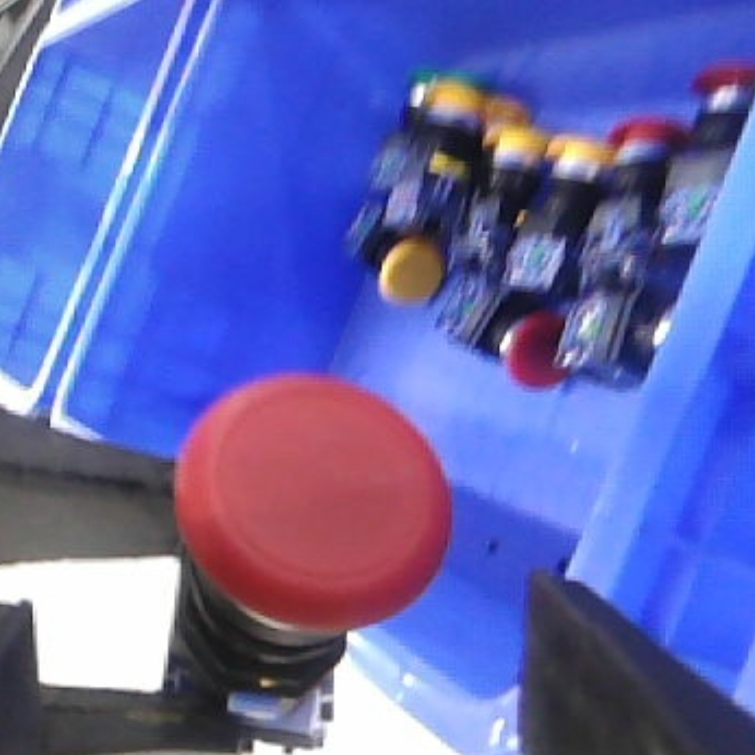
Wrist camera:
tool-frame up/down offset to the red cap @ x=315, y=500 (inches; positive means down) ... -0.2
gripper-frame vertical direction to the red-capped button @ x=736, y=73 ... up
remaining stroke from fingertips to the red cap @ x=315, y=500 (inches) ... 1.2
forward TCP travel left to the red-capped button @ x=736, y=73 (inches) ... 14.2
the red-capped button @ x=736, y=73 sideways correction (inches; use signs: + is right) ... 7.5
